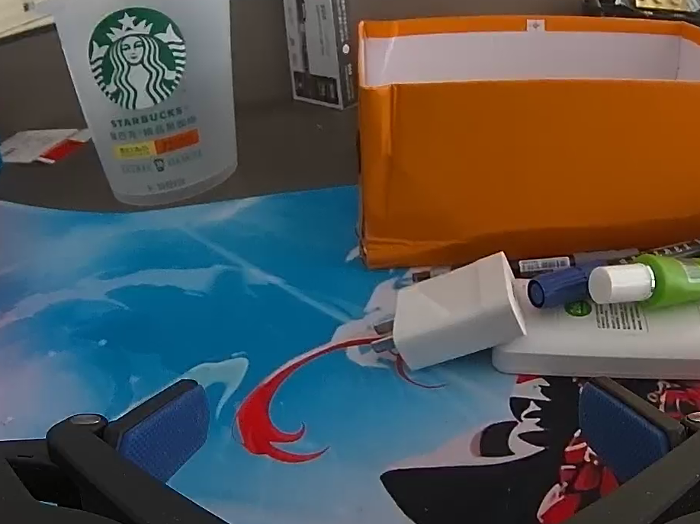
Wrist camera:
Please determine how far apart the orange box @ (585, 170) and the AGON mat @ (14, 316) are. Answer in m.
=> 0.341
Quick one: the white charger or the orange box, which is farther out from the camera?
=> orange box
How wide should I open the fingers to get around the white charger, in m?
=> 0.055
